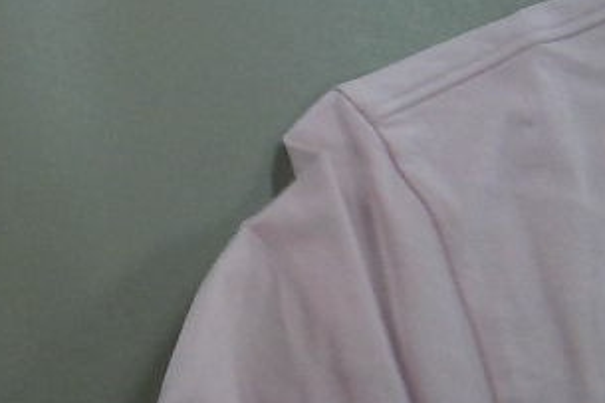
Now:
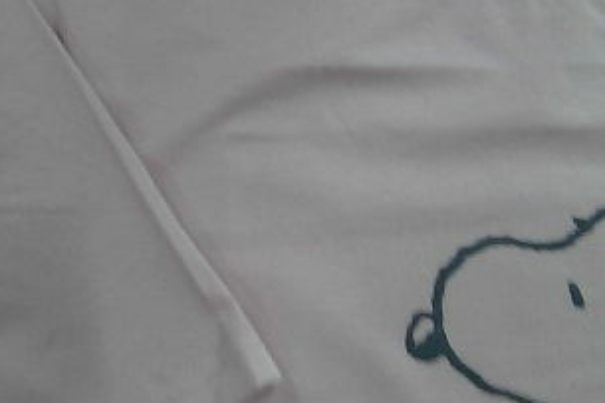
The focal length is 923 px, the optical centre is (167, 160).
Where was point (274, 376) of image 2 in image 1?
out of view
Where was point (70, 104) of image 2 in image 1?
[583, 398]
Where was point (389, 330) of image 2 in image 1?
out of view
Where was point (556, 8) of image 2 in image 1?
out of view
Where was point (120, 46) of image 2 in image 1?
out of view
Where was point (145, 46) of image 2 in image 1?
out of view
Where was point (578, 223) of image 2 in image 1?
out of view
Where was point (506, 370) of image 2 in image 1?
out of view
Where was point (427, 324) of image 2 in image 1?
out of view
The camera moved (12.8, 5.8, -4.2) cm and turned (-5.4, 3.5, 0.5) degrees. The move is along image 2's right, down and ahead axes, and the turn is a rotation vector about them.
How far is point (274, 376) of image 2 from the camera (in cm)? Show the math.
In image 1: out of view, so can't triangulate
Depth by eye ≈ 27.8 cm
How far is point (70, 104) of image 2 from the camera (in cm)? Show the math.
In image 1: (583, 398)
Lens distortion: small
Corrected for the turn = (583, 398) rotated by (5.4, -3.5, -0.5) degrees = (511, 299)
Parallax in x = 511 - 70 = 441 px
Pixels from centre = 511 - 167 = 344 px
Depth = (focal length * move right - pixels from centre * move ahead) / parallax = (923 * 12.8 - 344 * (-4.2)) / 441 = (11814.4 - (-1444.8)) / 441 = 13259.2 / 441 = 30.1 cm
